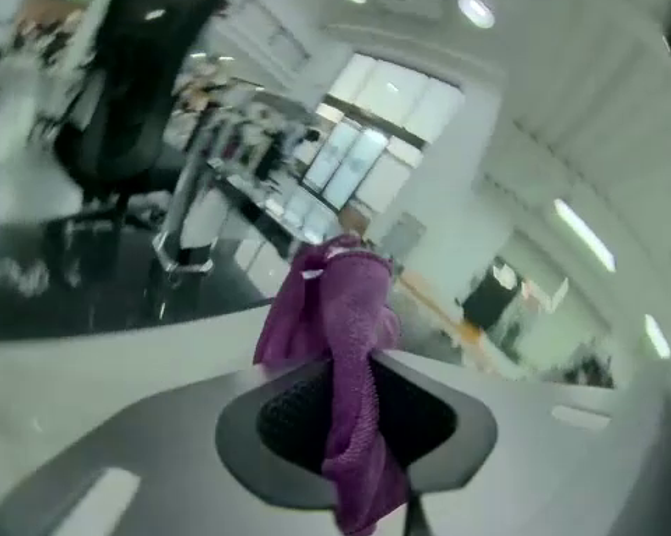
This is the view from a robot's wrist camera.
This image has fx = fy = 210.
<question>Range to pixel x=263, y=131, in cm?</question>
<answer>approximately 14.9 cm</answer>
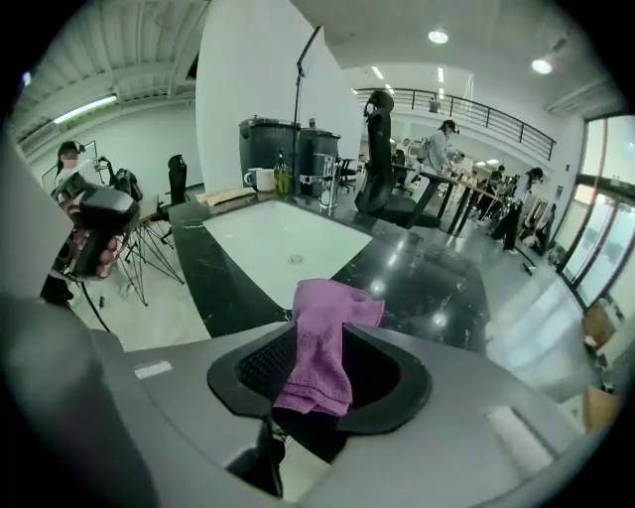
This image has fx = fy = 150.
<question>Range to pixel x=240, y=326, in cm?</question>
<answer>approximately 15.7 cm</answer>
